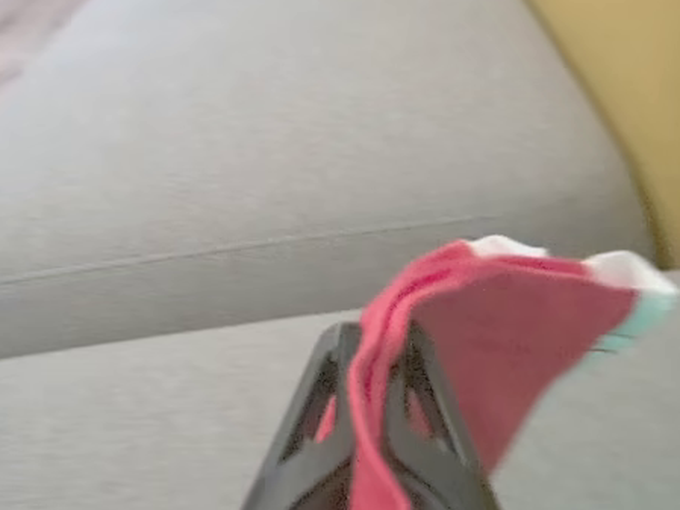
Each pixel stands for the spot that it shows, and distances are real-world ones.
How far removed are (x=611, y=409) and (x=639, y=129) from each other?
0.307 m

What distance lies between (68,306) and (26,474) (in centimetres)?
20.4

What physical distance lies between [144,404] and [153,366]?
0.027 meters

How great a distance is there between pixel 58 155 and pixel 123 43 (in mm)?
222

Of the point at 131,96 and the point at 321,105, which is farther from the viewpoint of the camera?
the point at 131,96

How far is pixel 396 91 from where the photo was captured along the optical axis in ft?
1.886

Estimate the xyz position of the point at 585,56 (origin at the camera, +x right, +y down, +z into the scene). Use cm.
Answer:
(20.7, -16.7, 63.0)

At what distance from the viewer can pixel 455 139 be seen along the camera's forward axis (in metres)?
0.508

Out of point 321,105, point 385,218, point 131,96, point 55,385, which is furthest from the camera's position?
point 131,96

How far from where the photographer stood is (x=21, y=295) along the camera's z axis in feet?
1.579

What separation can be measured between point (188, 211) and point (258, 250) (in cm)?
5.9

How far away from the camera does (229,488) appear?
0.264m

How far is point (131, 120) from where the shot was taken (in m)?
0.587

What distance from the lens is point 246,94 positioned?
0.592 meters

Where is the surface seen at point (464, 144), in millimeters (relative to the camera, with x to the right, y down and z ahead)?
(84, -74, 504)

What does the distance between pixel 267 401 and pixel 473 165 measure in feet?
0.817

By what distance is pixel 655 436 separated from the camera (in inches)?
10.17

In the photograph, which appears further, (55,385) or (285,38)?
(285,38)

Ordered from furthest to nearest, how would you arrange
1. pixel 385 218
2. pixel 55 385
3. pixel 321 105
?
pixel 321 105, pixel 385 218, pixel 55 385

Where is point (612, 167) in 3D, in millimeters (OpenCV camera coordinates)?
(183, -59, 499)

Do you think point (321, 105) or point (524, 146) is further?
point (321, 105)

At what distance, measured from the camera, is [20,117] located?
64.9 cm

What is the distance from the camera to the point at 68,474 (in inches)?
11.07
